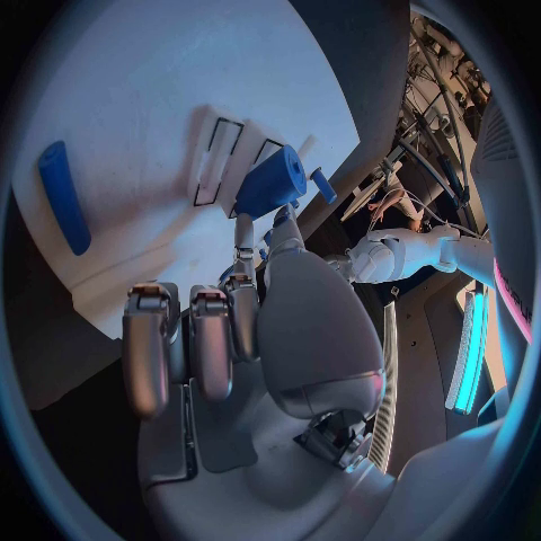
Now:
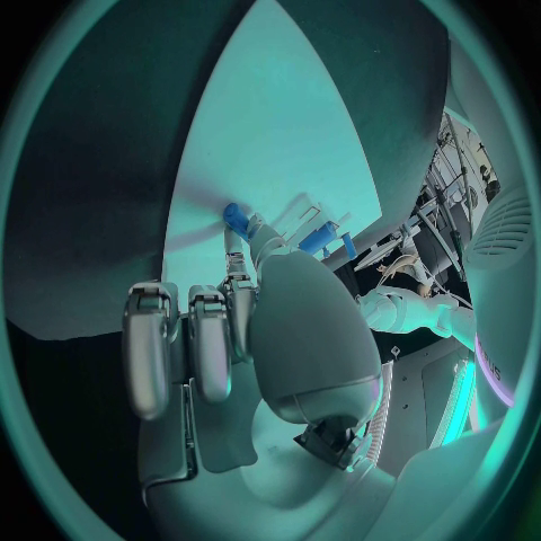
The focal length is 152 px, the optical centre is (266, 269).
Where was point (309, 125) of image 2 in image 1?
out of view
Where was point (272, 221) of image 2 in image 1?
[175, 176]
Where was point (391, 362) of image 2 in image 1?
[392, 303]
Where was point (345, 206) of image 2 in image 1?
[301, 124]
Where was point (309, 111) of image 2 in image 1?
out of view
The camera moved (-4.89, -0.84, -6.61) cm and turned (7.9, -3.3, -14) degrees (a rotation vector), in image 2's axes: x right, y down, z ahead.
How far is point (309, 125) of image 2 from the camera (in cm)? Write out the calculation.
In image 1: out of view, so can't triangulate
Depth ≈ 8.1 cm
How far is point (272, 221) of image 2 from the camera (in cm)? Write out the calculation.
In image 1: (175, 176)
Lens distortion: too large to triangulate
Depth ≈ 15.9 cm
